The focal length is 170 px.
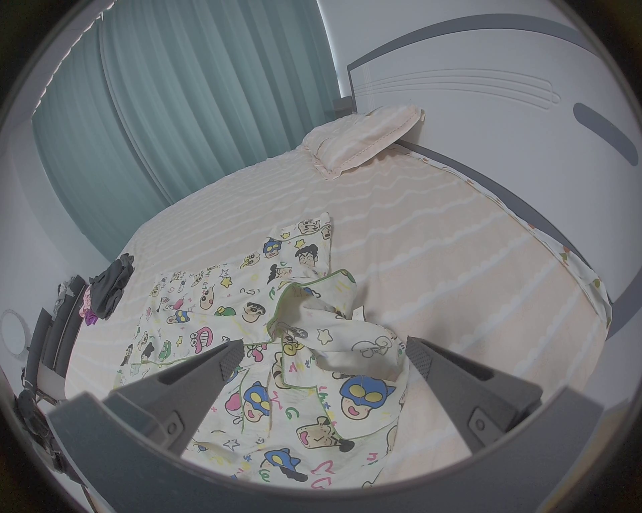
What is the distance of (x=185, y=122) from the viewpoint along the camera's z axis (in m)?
0.890

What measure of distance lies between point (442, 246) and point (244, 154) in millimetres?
1512

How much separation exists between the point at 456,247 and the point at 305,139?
1008 mm

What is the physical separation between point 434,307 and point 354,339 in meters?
0.125

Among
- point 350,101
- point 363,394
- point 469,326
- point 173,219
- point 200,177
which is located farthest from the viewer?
point 200,177

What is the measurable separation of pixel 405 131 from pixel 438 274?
54.2 cm

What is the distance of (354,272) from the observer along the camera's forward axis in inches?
10.78

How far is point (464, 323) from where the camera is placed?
6.93 inches

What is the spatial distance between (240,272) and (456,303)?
362 mm

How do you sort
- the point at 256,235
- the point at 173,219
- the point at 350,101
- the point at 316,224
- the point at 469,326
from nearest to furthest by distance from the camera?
the point at 469,326
the point at 316,224
the point at 256,235
the point at 173,219
the point at 350,101

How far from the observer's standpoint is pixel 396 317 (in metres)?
0.209

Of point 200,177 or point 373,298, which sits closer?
point 373,298

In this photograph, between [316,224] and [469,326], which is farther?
[316,224]

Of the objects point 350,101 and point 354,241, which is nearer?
point 354,241

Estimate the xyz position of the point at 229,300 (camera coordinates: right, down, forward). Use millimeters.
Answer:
(-160, 76, 279)

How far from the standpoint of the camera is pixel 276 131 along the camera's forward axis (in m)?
1.163

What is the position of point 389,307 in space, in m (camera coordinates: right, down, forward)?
(0.094, 0.069, 0.220)

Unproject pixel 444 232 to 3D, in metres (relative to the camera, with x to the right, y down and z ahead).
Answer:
(0.232, -0.045, 0.278)

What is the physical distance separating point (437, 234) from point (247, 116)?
147.9cm

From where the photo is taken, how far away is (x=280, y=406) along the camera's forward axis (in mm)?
150

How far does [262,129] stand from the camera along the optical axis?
112.2cm

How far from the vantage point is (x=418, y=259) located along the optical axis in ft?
0.835

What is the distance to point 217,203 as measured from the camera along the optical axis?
2.267 ft
